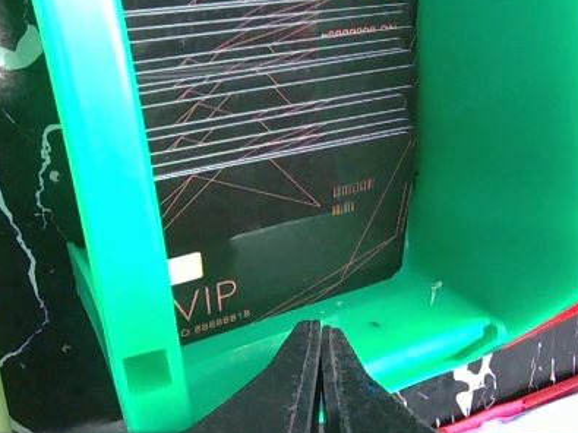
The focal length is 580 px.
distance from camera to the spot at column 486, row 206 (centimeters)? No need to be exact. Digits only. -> 16
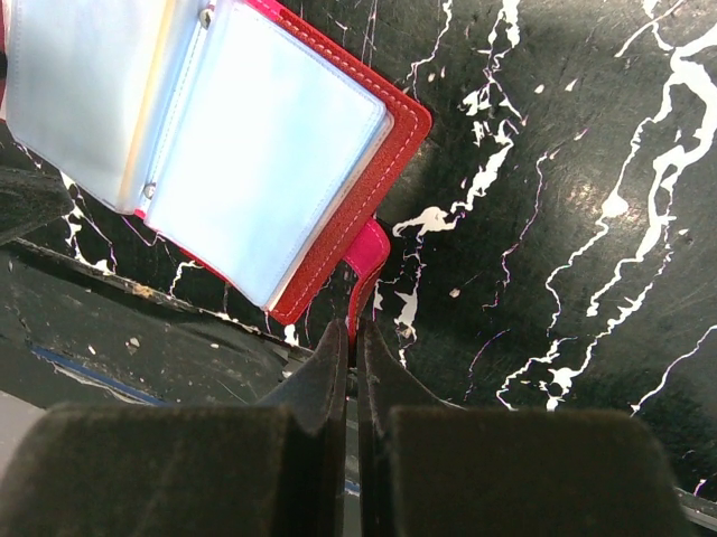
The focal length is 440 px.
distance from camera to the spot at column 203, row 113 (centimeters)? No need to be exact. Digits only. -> 15
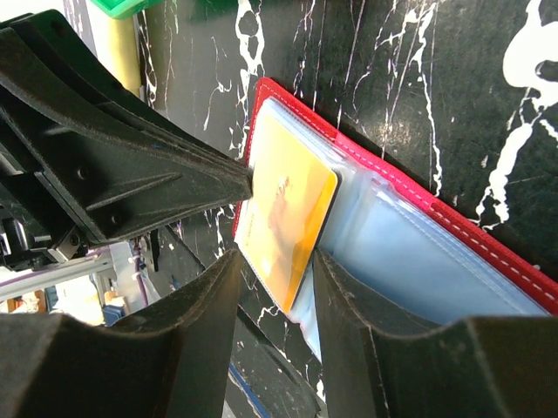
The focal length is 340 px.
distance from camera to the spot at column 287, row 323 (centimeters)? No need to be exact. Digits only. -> 20
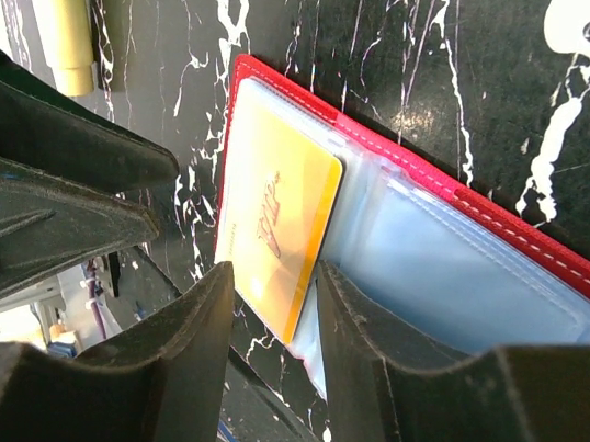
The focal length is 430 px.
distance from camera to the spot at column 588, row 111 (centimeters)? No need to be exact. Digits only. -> 9
